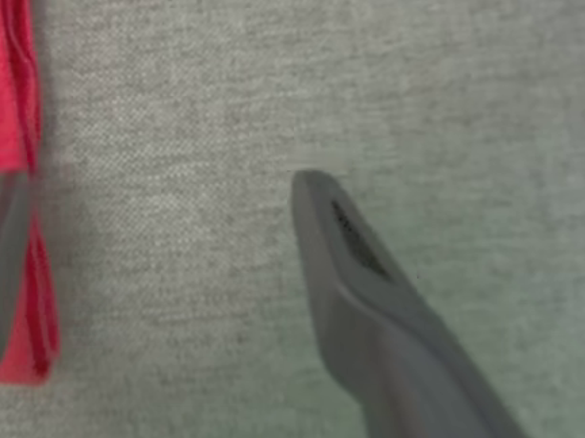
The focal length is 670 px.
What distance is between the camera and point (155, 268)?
11.6 centimetres

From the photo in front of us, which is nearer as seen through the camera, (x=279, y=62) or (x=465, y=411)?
(x=465, y=411)

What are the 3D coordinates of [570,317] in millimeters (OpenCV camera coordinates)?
(44, 16, 121)

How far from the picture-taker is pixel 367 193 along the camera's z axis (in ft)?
0.39

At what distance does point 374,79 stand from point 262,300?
0.142 feet

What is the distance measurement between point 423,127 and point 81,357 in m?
0.07

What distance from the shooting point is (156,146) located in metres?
0.12

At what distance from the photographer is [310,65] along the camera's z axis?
0.12 metres

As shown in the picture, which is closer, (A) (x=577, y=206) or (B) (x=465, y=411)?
(B) (x=465, y=411)

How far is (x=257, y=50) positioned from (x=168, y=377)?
2.35 inches

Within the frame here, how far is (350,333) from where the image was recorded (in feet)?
0.28

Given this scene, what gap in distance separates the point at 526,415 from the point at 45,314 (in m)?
0.08

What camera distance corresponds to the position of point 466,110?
0.396ft

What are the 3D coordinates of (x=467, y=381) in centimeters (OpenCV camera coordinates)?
(1.8, 1.7, 7.7)

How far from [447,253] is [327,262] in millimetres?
35

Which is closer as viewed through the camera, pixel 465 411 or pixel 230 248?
pixel 465 411

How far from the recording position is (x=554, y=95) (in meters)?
0.12

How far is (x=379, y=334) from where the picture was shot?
0.08 m

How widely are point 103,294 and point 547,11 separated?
0.09 metres

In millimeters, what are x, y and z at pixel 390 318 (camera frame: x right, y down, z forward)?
(11, 11, 83)

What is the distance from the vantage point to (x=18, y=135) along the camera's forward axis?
11.1 centimetres
